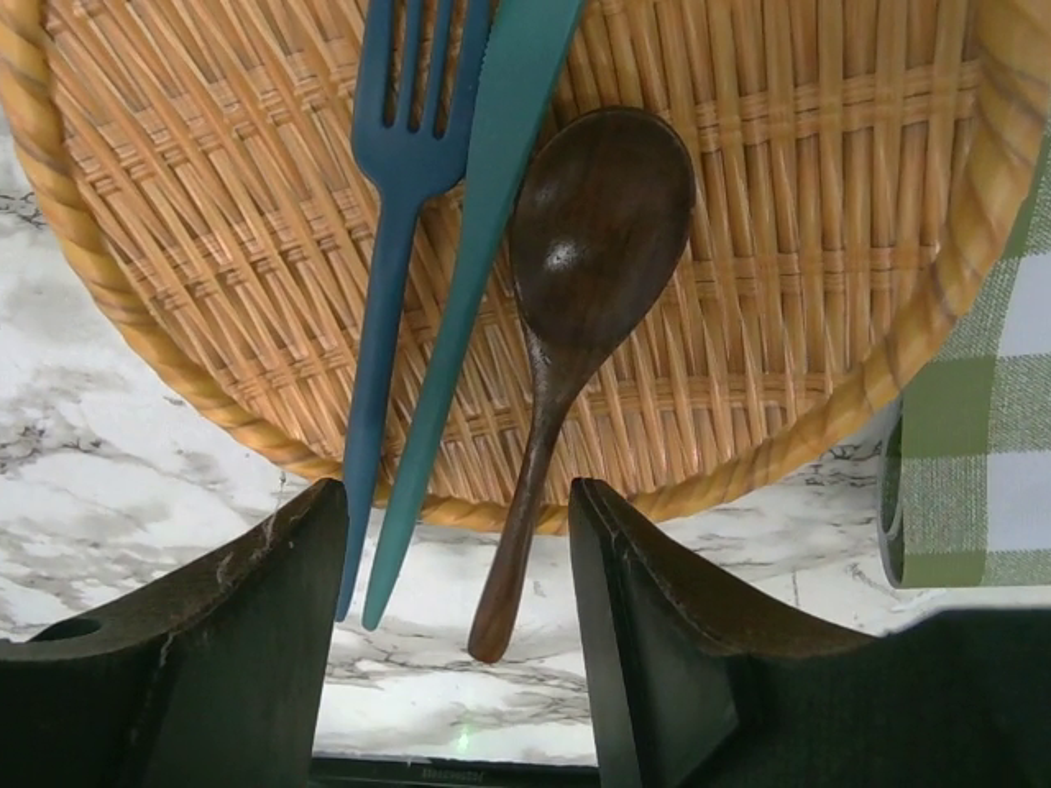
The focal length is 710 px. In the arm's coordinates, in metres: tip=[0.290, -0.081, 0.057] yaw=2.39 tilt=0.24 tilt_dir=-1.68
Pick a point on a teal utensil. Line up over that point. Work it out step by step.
Teal utensil: at (511, 73)
Where the gripper would land: (482, 405)
Offset right in the image: about 0.007 m
Offset up in the image: about 0.078 m
Image right, in the arm's axes = (cos(yaw), sin(yaw)) = (cos(2.39), sin(2.39)) = (-0.731, 0.683)
Image up, in the arm's axes = (-sin(yaw), cos(yaw)) = (-0.683, -0.731)
Move = offset right * image right + offset up * image up = 0.007 * (-0.731, 0.683) + 0.078 * (-0.683, -0.731) = (-0.058, -0.052) m
Goal = tip + move = (0.290, -0.081) + (-0.058, -0.052) = (0.232, -0.133) m
Distance to move = sqrt((-0.058)^2 + (-0.052)^2) = 0.078 m
Lined up already (within 0.02 m)? 0.078 >= 0.02, so no
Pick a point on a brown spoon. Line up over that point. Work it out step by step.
Brown spoon: at (603, 209)
Where the gripper would land: (482, 405)
Offset right in the image: about 0.024 m
Offset up in the image: about 0.058 m
Image right, in the arm's axes = (cos(yaw), sin(yaw)) = (cos(2.39), sin(2.39)) = (-0.731, 0.683)
Image up, in the arm's axes = (-sin(yaw), cos(yaw)) = (-0.683, -0.731)
Move = offset right * image right + offset up * image up = 0.024 * (-0.731, 0.683) + 0.058 * (-0.683, -0.731) = (-0.057, -0.026) m
Goal = tip + move = (0.290, -0.081) + (-0.057, -0.026) = (0.233, -0.107) m
Distance to move = sqrt((-0.057)^2 + (-0.026)^2) = 0.063 m
Lined up already (within 0.02 m)? 0.063 >= 0.02, so no
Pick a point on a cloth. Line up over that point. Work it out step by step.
Cloth: at (1033, 496)
Where the gripper would land: (482, 405)
Offset right in the image: about 0.128 m
Offset up in the image: about -0.010 m
Image right, in the arm's axes = (cos(yaw), sin(yaw)) = (cos(2.39), sin(2.39)) = (-0.731, 0.683)
Image up, in the arm's axes = (-sin(yaw), cos(yaw)) = (-0.683, -0.731)
Move = offset right * image right + offset up * image up = 0.128 * (-0.731, 0.683) + (-0.010) * (-0.683, -0.731) = (-0.087, 0.095) m
Goal = tip + move = (0.290, -0.081) + (-0.087, 0.095) = (0.203, 0.014) m
Distance to move = sqrt((-0.087)^2 + 0.095^2) = 0.129 m
Lined up already (within 0.02 m)? 0.129 >= 0.02, so no
